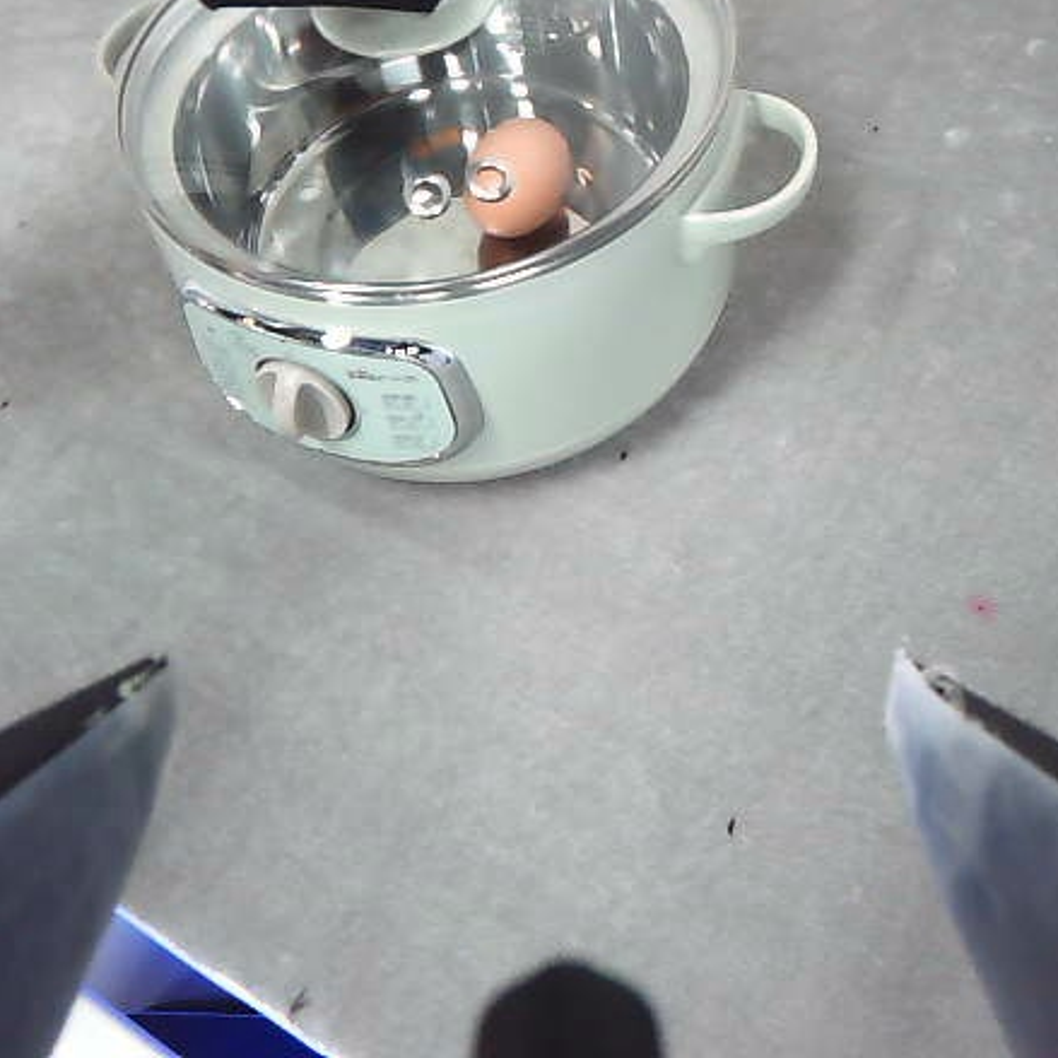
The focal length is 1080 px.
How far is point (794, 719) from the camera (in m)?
0.412
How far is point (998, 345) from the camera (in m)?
0.490
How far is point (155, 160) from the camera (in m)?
0.417
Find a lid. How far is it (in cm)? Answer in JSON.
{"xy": [316, 143], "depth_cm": 49.1}
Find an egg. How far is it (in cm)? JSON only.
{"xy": [526, 174], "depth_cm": 43.1}
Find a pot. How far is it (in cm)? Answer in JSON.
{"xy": [488, 384], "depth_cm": 39.7}
